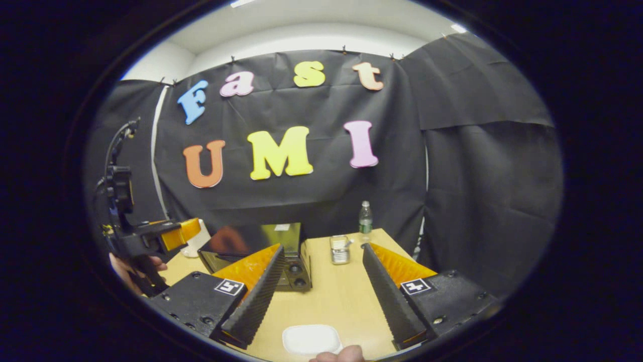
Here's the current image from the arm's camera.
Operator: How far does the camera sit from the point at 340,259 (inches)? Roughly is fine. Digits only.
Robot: 22
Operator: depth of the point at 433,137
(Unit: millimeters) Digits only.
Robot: 767
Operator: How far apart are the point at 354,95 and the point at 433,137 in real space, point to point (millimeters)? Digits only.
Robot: 575
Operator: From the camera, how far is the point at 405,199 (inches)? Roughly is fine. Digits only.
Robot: 37
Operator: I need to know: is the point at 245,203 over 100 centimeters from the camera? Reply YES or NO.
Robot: NO.
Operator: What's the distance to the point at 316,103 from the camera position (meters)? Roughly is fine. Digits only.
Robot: 0.86
